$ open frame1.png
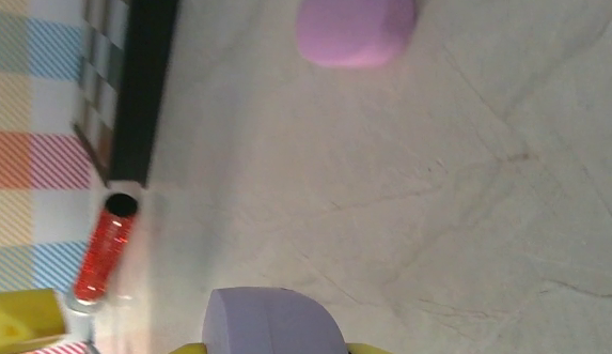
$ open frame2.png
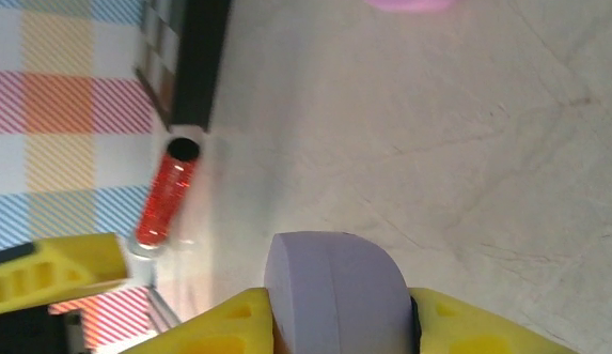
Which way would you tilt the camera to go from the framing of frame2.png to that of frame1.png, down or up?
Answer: up
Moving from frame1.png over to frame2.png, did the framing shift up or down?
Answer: down
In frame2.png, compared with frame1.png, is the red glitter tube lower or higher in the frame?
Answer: higher
